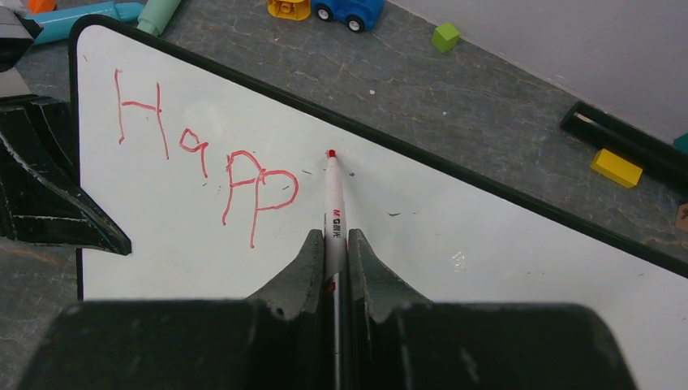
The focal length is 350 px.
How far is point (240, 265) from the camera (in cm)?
23.6
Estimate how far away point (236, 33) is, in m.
0.492
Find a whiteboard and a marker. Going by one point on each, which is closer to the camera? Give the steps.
Whiteboard: pixel (474, 249), depth ≈ 18.3 cm
Marker: pixel (56, 20), depth ≈ 46.1 cm
Depths: 18.3 < 46.1
Closer to the camera: whiteboard
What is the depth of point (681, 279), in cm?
16.1
